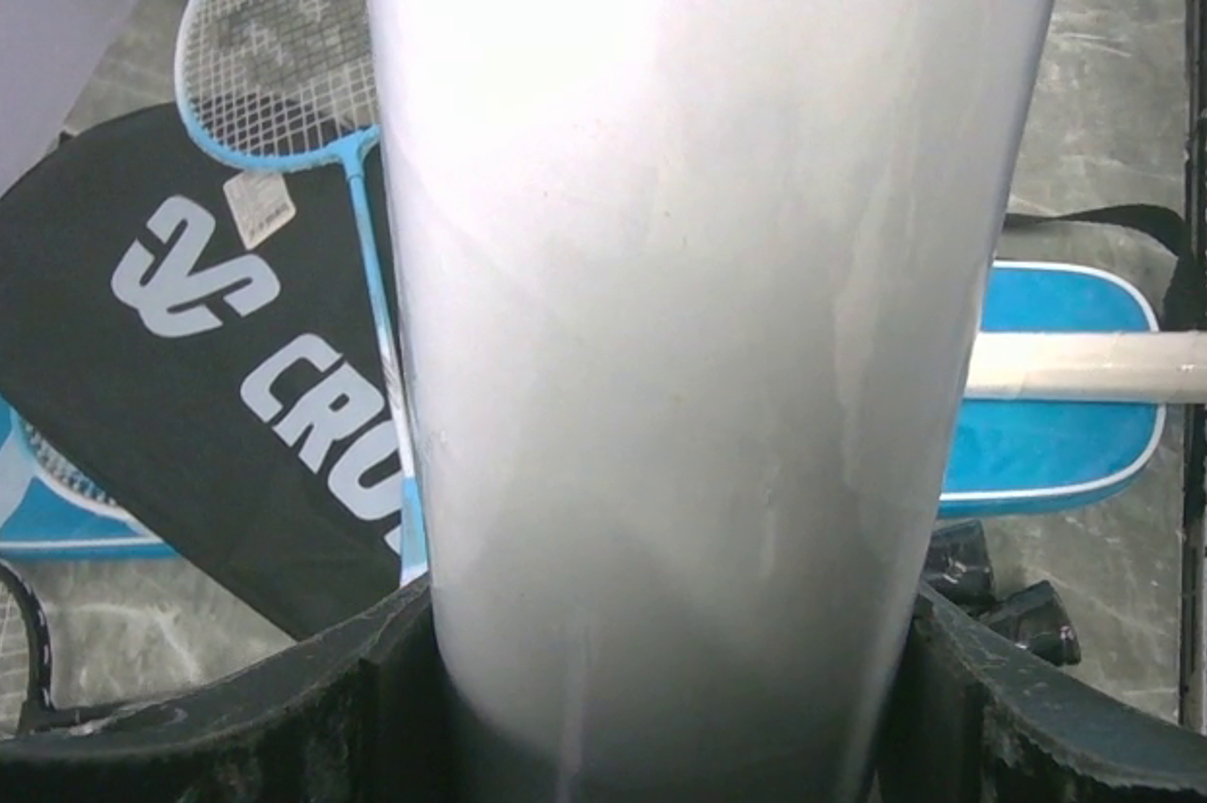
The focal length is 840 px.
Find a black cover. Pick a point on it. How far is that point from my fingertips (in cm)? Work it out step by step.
Where the fingertips would meet: pixel (681, 569), depth: about 14.9 cm
Black cover: pixel (127, 392), depth: about 41.9 cm
Ahead = object depth - fingertip depth = 41.9 - 14.9 = 27.0 cm
Right of the fingertips: about -29.1 cm
Down from the fingertips: about -5.7 cm
Distance = sqrt(ahead^2 + right^2 + down^2) = sqrt(27.0^2 + (-29.1)^2 + (-5.7)^2) = 40.1 cm
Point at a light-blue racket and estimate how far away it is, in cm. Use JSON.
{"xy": [274, 66], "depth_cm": 49.1}
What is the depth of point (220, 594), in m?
0.396
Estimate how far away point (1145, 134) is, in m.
0.384
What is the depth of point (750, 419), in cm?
7.2
